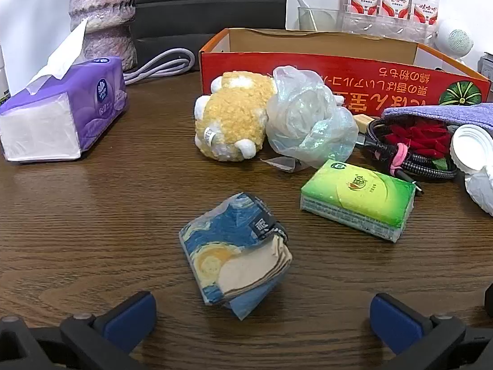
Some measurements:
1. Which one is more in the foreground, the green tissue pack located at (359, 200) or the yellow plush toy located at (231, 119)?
It's the green tissue pack.
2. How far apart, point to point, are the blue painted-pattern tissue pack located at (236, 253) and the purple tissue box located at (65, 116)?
Around 21.1 centimeters.
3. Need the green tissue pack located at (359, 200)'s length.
My estimate is 6.6 centimeters.
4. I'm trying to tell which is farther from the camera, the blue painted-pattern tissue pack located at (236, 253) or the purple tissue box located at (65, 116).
The purple tissue box lies farther out.
